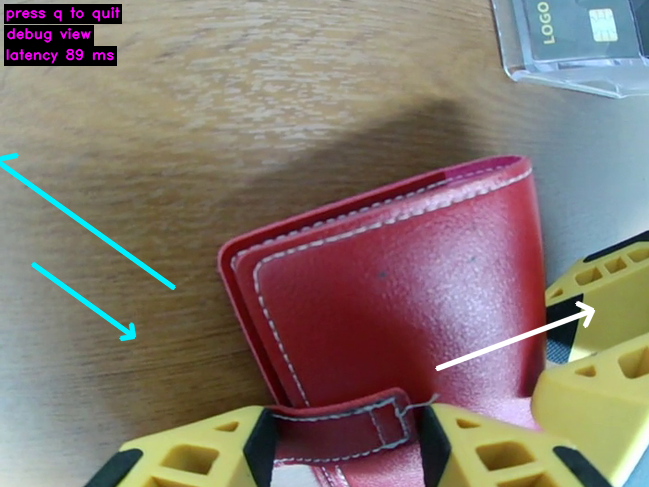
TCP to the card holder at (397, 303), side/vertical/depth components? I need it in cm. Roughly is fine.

right: 1 cm, then up: 3 cm, then forward: 0 cm

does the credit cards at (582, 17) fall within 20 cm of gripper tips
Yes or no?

yes

